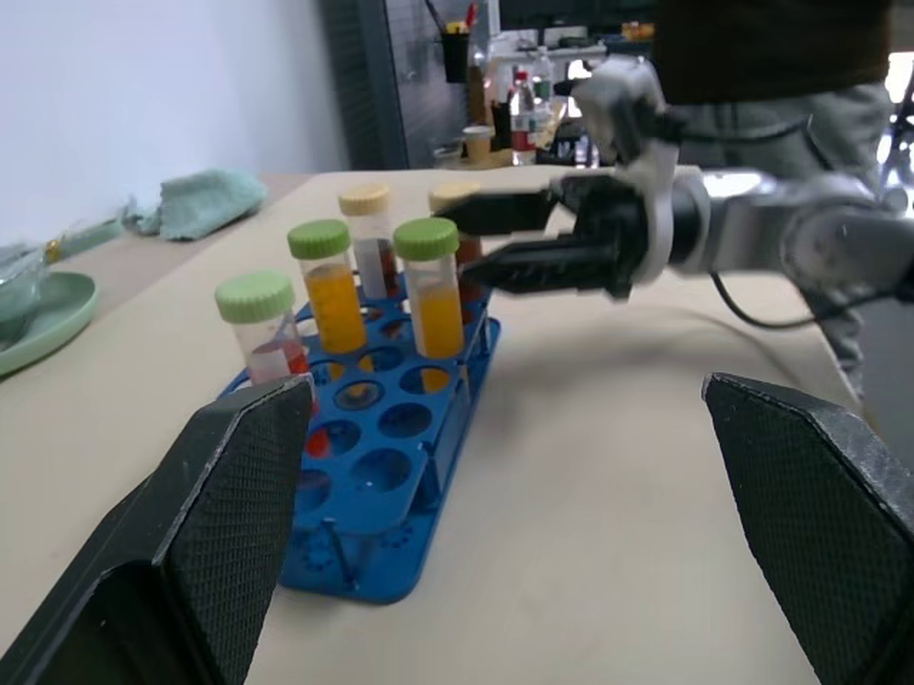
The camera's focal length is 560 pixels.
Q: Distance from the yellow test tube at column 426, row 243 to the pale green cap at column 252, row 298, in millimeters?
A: It comes to 90 mm.
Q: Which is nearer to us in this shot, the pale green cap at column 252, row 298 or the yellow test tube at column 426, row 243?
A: It's the pale green cap.
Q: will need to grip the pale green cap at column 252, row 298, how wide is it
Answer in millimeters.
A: It's about 34 mm across.
